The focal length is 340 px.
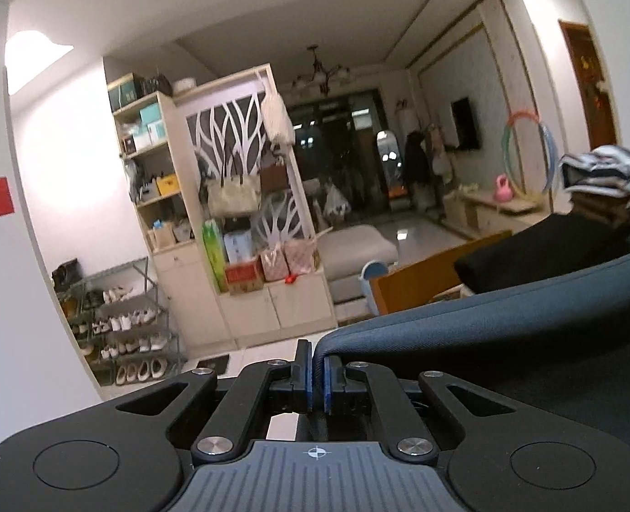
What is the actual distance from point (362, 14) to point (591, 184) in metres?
3.408

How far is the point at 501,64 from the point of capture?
2.577 metres

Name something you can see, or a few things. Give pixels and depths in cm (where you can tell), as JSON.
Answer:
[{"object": "dark grey-blue garment", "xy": [525, 313]}, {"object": "grey sofa", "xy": [357, 248], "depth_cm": 272.9}, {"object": "shoe rack", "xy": [125, 327], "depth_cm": 219.2}]

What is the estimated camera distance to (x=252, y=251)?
2.415 metres

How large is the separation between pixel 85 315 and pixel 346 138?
4238 mm

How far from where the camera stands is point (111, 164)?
2152mm

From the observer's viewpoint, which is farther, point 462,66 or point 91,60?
point 462,66

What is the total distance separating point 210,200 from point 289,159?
2.124 feet

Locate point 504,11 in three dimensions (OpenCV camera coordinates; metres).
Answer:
(1.686, -2.214, 2.118)

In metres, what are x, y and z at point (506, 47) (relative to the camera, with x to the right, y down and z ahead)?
(1.773, -1.960, 2.381)

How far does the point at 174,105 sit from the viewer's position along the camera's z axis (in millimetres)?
2251

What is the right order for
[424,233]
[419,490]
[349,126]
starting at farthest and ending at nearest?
1. [349,126]
2. [424,233]
3. [419,490]

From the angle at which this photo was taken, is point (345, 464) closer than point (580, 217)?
Yes

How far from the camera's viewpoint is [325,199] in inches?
147.60

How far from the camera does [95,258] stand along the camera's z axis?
2.299 meters

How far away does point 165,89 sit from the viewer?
6.995ft

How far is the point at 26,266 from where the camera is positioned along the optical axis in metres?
0.938

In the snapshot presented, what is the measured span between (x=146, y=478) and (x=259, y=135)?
8.391 ft
